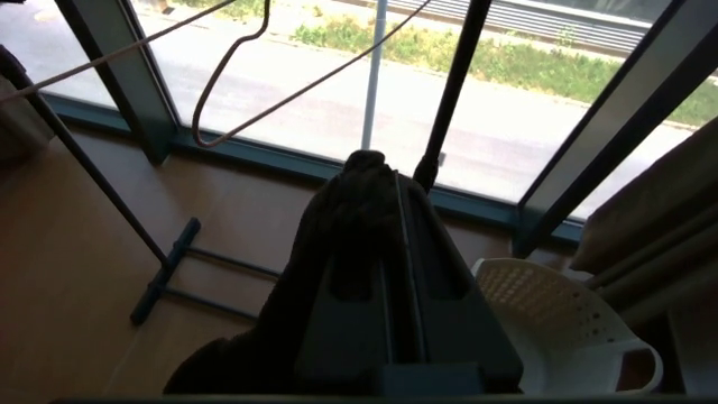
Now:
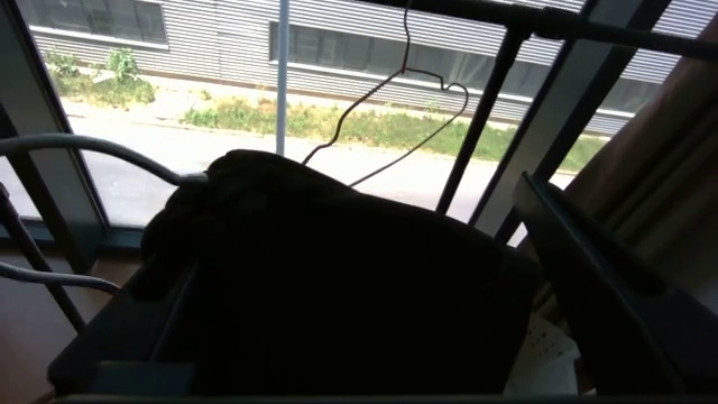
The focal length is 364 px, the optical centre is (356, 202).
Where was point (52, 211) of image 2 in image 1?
[124, 103]
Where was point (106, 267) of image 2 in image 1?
[177, 163]
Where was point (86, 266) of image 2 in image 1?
[158, 159]
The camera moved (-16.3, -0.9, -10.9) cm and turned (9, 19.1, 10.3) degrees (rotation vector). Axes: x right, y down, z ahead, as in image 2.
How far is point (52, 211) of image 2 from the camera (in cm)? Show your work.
In image 1: (124, 103)
Lens distortion: small
Without the rotation = (124, 103) rotated by (-9, -19.1, -10.3) degrees = (-108, 208)
Shift in x = -108 - 52 = -160 px
Pixels from centre = -108 - 356 = -464 px
Depth = (focal length · move right - pixels from centre · move ahead) / shift = (364 · (-16.3) - (-464) · (-10.9)) / (-160) = (-5933.2 - 5057.6) / (-160) = -10990.8 / (-160) = 68.7 cm
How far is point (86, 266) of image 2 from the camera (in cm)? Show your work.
In image 1: (158, 159)
Lens distortion: small
Without the rotation = (158, 159) rotated by (-9, -19.1, -10.3) degrees = (-44, 273)
Shift in x = -44 - 86 = -130 px
Pixels from centre = -44 - 356 = -400 px
Depth = (focal length · move right - pixels from centre · move ahead) / shift = (364 · (-16.3) - (-400) · (-10.9)) / (-130) = (-5933.2 - 4360) / (-130) = -10293.2 / (-130) = 79.2 cm
